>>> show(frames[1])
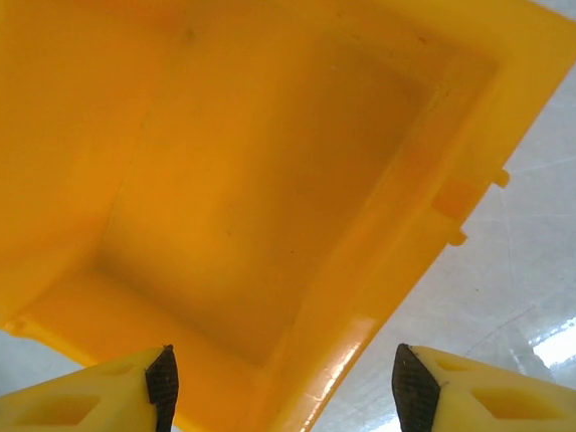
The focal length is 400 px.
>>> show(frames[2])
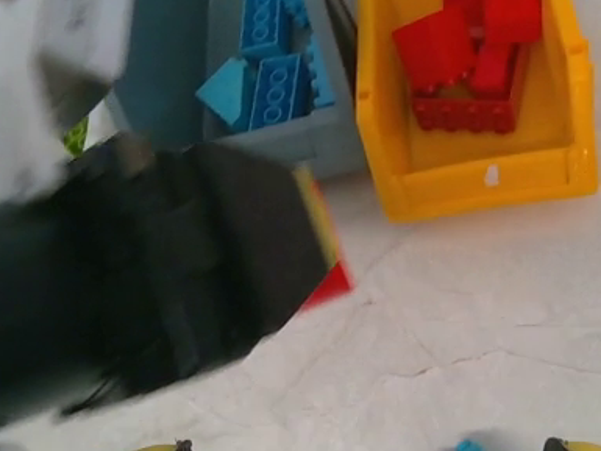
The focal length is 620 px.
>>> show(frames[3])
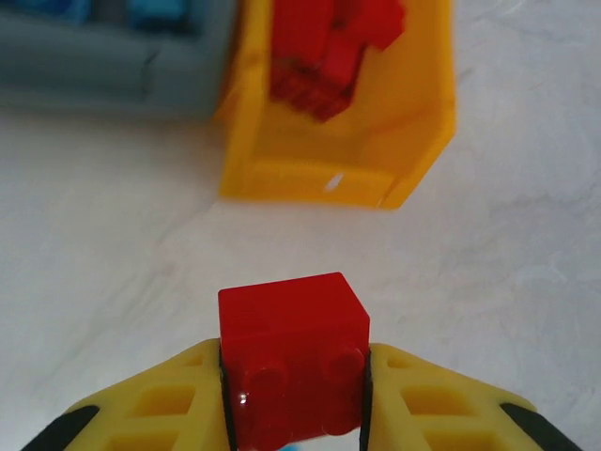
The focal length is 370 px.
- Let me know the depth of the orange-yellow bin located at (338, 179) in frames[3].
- 20.9 cm
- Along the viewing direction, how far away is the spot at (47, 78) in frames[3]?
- 14.6 cm
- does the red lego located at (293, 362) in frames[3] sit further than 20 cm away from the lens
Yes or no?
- no
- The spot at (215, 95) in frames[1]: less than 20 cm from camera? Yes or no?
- yes
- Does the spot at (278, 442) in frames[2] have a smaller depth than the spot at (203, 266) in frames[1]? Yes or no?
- no
